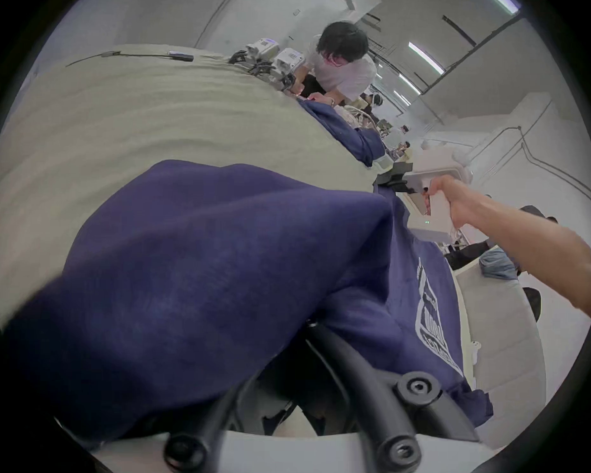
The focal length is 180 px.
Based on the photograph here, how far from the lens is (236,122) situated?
0.191 metres

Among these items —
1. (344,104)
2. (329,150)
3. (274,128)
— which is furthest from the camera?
(344,104)

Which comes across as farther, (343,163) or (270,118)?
(343,163)

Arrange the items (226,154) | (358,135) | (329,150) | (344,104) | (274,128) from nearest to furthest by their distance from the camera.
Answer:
(226,154) < (274,128) < (329,150) < (358,135) < (344,104)

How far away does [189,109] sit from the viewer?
153mm

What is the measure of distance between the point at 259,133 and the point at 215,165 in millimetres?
111

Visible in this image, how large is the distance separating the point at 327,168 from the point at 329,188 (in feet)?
0.199

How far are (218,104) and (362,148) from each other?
1.327 feet

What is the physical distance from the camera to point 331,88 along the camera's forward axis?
2.564 feet

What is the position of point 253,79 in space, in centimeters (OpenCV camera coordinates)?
(-13.4, -49.9, 42.6)

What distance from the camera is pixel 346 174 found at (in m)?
0.314

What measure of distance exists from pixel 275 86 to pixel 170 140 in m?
0.627

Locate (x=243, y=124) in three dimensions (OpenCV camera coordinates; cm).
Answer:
(-6.7, -14.2, 19.7)

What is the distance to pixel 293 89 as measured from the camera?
0.657m

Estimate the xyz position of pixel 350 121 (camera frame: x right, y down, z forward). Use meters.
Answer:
(0.187, -0.395, 0.524)

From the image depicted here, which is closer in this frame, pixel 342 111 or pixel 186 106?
pixel 186 106

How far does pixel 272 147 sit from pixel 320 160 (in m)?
0.095

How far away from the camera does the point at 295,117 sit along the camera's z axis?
357 mm

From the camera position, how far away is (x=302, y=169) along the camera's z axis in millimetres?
214

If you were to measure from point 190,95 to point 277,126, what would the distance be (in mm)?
146

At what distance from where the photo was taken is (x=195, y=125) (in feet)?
0.471

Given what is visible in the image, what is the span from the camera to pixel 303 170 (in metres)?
0.214
